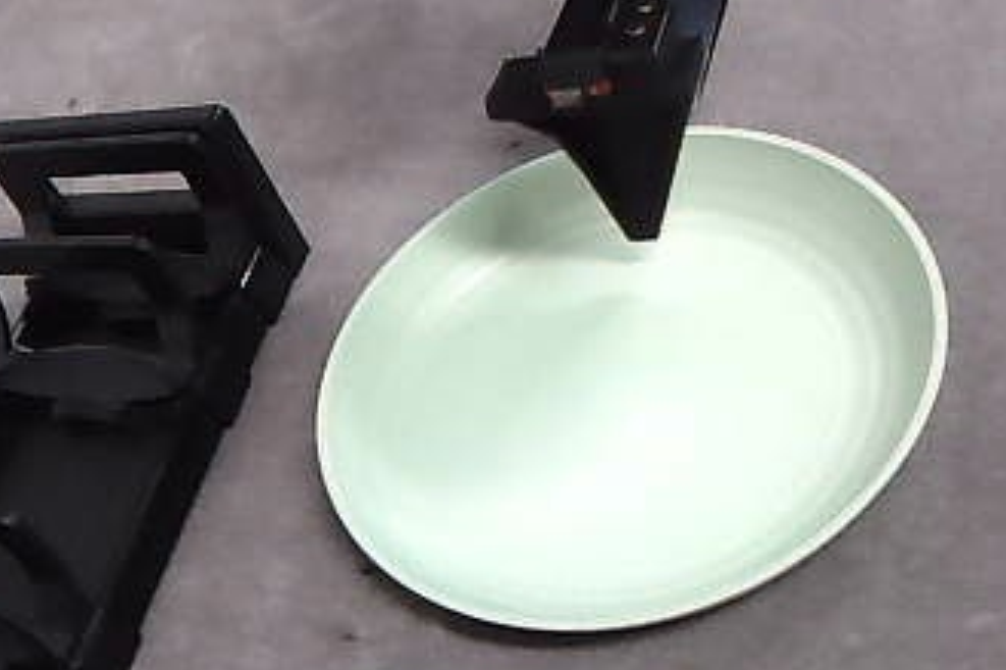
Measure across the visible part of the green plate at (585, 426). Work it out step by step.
Real size ~ 19.8 cm
Opposite edges: (319, 440), (945, 326)
Apparent size = sqrt((945 - 319)**2 + (440 - 326)**2) = 636 px
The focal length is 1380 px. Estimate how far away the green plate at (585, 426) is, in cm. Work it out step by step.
Depth = focal length * real size / apparent size = 1380 * 19.8 / 636 = 43.0 cm
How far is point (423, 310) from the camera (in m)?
0.51
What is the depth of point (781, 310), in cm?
45.2
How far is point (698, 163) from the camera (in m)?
0.48
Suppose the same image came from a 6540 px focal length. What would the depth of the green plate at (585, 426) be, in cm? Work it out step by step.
Depth = focal length * real size / apparent size = 6540 * 19.8 / 636 = 203.6 cm
